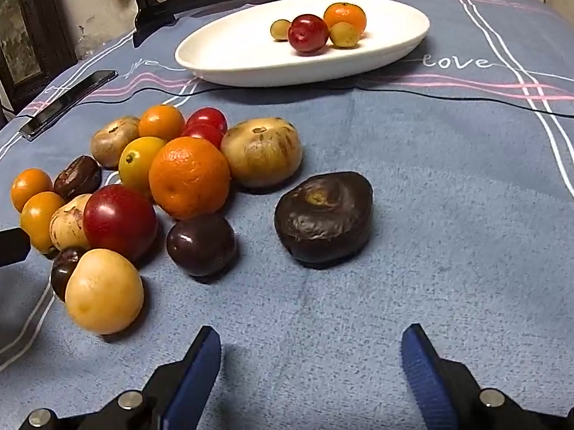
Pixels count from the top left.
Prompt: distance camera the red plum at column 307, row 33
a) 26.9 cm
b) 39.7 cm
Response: a

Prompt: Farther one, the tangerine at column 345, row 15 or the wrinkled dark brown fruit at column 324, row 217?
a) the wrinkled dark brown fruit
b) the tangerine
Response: b

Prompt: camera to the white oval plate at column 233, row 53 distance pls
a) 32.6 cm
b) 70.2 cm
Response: a

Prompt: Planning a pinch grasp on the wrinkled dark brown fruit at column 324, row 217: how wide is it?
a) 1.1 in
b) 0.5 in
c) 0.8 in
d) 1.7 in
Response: d

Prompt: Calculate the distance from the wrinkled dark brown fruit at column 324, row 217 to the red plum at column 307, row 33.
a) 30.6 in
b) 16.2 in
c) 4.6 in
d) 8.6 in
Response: d

